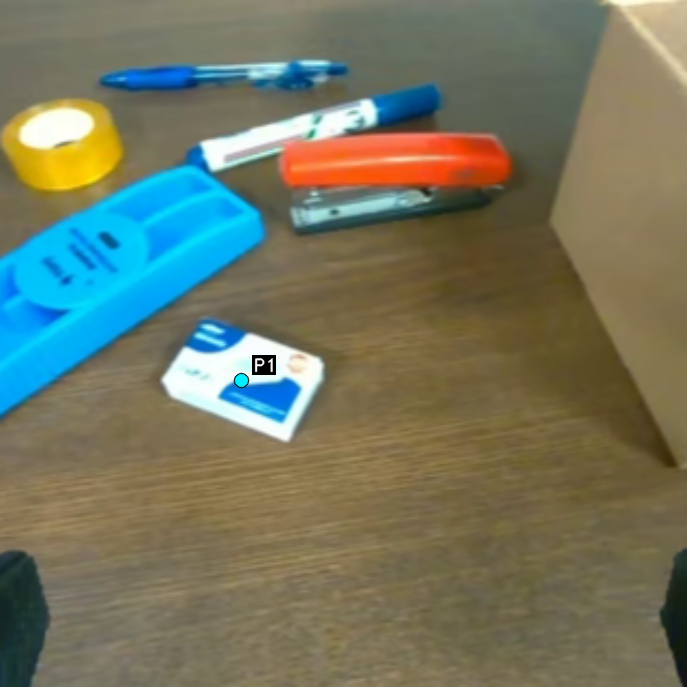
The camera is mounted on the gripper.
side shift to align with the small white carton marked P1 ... left by 0.043 metres
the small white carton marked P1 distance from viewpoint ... 0.232 metres
